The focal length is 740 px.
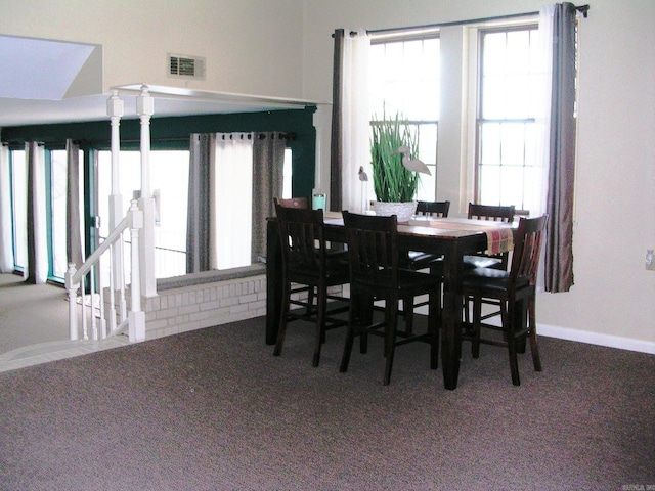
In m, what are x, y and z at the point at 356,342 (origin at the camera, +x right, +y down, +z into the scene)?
(0.20, 0.68, 5.18)

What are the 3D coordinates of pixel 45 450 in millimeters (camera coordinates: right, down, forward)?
(-1276, 929, 3357)

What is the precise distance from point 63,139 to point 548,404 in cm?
888

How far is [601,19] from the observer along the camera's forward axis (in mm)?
5031

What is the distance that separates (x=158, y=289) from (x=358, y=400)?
2119 mm

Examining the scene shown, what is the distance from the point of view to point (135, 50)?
536 cm

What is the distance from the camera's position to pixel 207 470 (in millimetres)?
3178

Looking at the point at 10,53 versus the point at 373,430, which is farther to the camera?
the point at 10,53

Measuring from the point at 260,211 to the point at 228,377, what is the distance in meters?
3.39

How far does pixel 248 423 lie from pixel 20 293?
27.4 feet

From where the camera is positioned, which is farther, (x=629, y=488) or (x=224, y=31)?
(x=224, y=31)

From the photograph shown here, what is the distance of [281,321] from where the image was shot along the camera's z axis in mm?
4789

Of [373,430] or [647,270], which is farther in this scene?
[647,270]

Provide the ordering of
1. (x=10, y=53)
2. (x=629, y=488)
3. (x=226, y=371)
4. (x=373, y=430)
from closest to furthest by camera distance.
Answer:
(x=629, y=488)
(x=373, y=430)
(x=226, y=371)
(x=10, y=53)

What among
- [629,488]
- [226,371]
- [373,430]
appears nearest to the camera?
[629,488]

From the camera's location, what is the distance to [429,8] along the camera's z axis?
233 inches

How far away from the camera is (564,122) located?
5070 mm

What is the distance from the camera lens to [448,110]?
5.87 metres

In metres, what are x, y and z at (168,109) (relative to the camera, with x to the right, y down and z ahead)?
(-1.60, -1.36, 7.45)

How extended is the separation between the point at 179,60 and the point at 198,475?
3492mm

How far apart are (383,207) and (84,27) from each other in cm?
238

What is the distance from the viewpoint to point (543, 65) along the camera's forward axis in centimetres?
518

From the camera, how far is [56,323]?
920 cm
